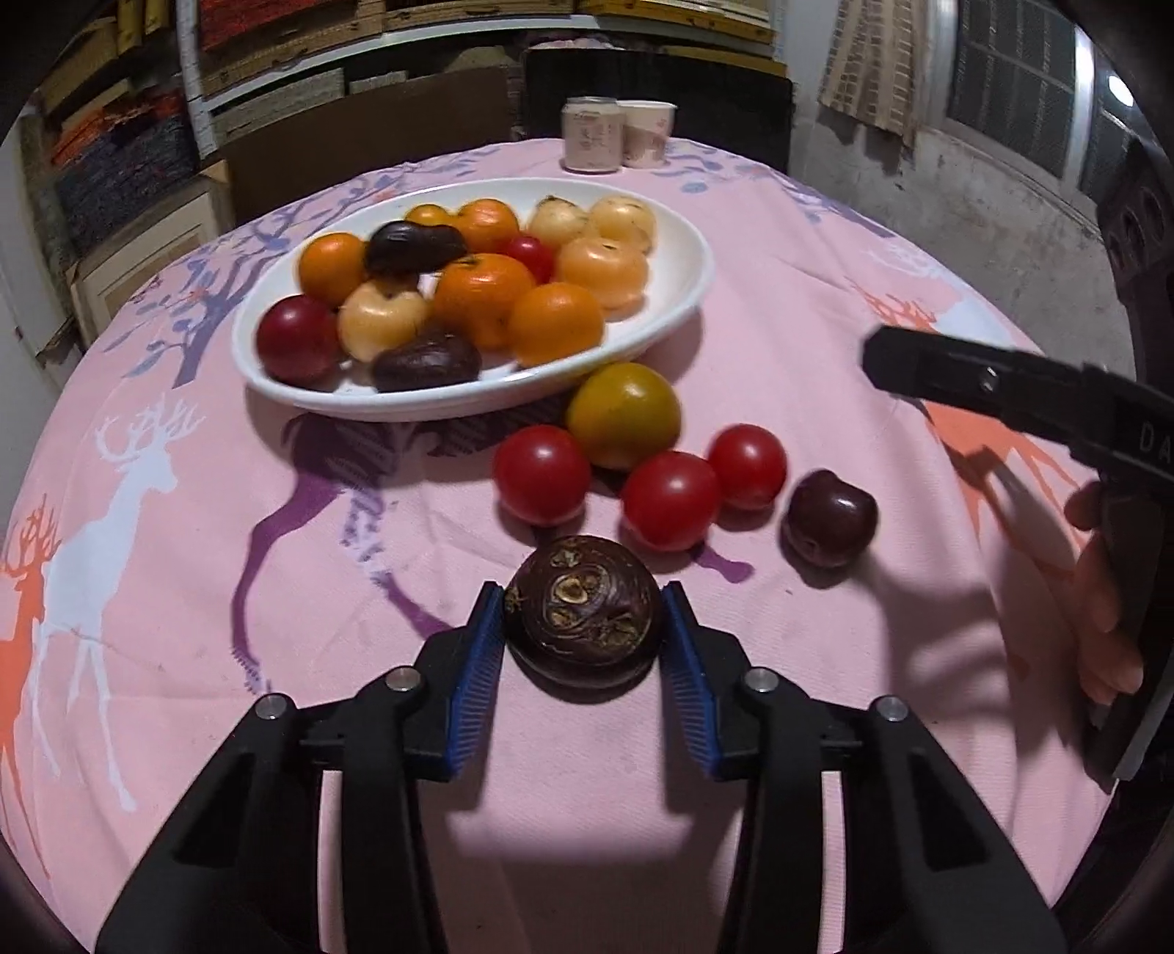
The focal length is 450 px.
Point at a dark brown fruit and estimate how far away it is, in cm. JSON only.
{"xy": [584, 610], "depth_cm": 10.5}
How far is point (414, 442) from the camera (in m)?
0.16
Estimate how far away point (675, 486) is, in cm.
12.6
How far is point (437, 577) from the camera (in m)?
0.13
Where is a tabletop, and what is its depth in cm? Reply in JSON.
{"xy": [221, 588], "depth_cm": 12.5}
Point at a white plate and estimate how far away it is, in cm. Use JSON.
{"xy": [690, 294], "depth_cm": 16.9}
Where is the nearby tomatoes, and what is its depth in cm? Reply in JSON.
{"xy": [672, 500], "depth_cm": 12.5}
